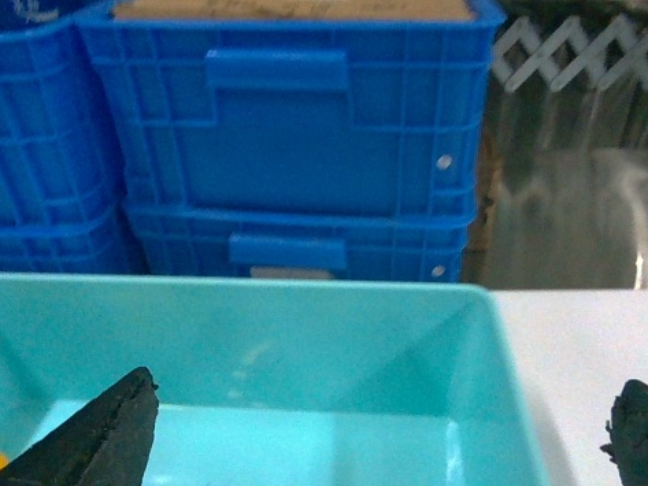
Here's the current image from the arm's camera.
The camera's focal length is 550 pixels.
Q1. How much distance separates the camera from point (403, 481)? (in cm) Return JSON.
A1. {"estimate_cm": 31.2}

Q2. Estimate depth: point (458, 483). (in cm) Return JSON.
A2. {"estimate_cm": 30.9}

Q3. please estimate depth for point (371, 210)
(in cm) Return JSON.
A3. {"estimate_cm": 47.4}

